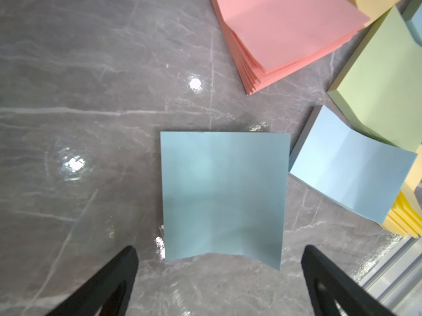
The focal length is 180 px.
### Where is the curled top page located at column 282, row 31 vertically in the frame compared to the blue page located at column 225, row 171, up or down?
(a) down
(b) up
(b)

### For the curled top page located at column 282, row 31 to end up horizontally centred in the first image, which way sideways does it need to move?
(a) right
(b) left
(b)

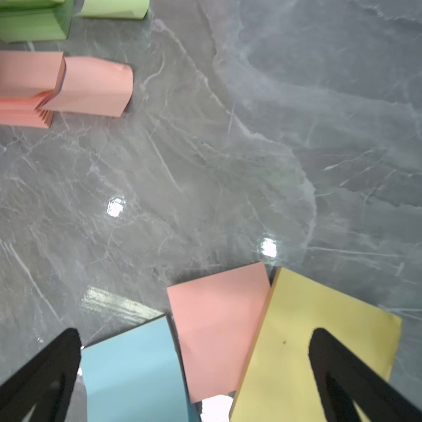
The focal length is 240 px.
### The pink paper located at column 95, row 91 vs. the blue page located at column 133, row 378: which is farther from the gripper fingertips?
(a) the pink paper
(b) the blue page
(a)

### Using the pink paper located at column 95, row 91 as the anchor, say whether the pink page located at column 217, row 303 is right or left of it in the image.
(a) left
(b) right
(b)

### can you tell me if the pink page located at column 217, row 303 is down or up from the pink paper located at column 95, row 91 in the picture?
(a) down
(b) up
(a)

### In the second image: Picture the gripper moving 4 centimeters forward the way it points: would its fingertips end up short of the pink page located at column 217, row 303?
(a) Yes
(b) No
(a)

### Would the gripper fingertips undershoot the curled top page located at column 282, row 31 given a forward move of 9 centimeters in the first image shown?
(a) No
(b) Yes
(a)

